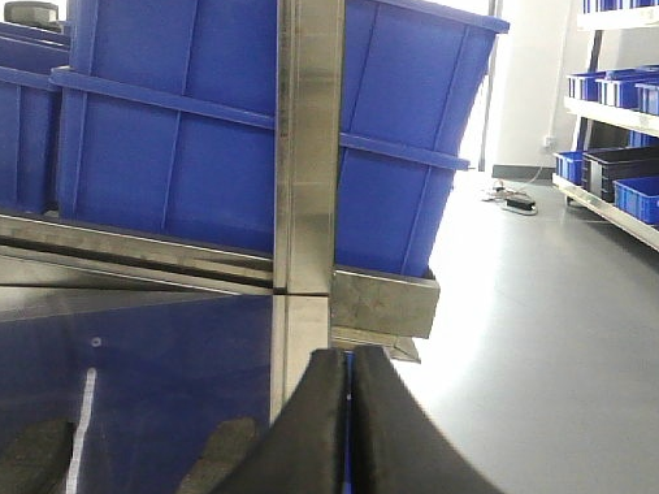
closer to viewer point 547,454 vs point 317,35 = point 317,35
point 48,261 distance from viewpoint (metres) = 0.68
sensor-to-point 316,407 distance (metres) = 0.09
